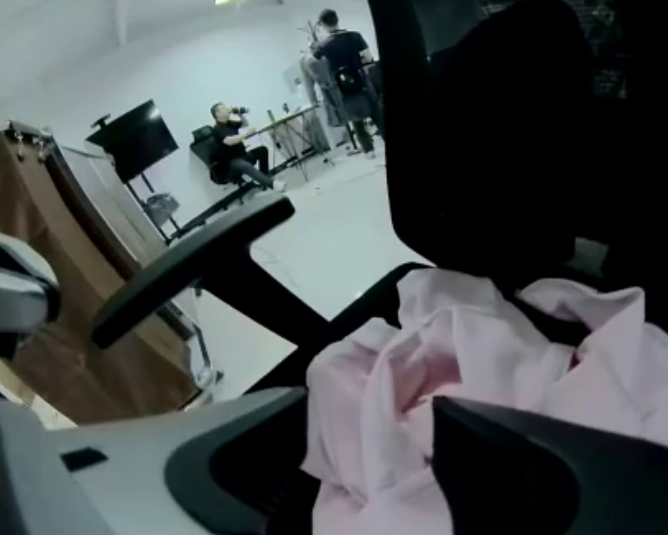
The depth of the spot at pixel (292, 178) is 3.22 m.
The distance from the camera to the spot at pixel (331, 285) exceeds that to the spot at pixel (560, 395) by 1.06 m.
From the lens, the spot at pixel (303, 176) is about 3.04 m away.
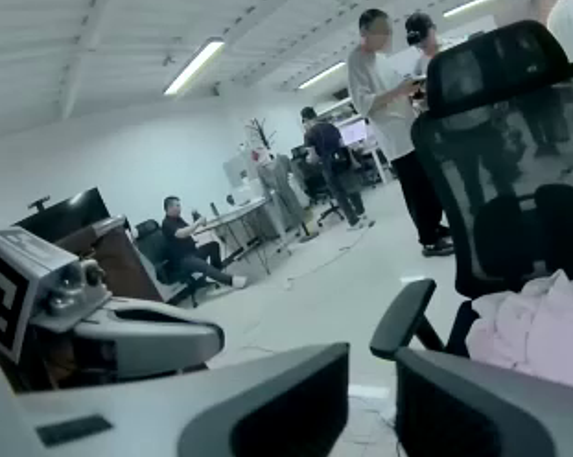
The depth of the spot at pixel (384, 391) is 1.07 m.
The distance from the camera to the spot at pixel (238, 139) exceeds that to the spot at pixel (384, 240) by 2.45 m.
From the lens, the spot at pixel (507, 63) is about 0.45 m away.
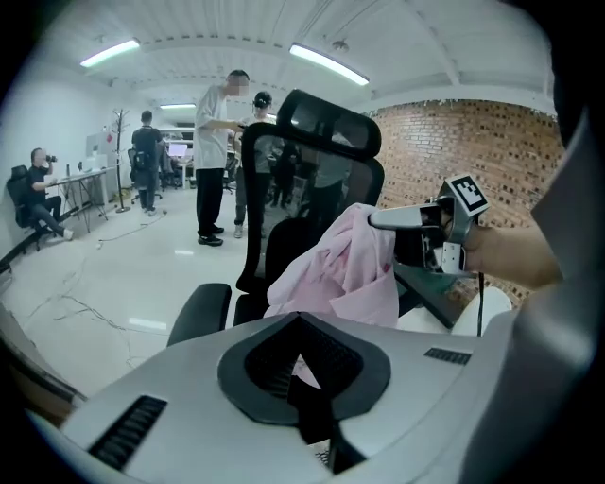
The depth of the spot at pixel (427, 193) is 1.42 m.
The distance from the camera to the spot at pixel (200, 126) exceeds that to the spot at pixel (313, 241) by 0.34 m.
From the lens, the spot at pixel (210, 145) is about 0.96 m away.
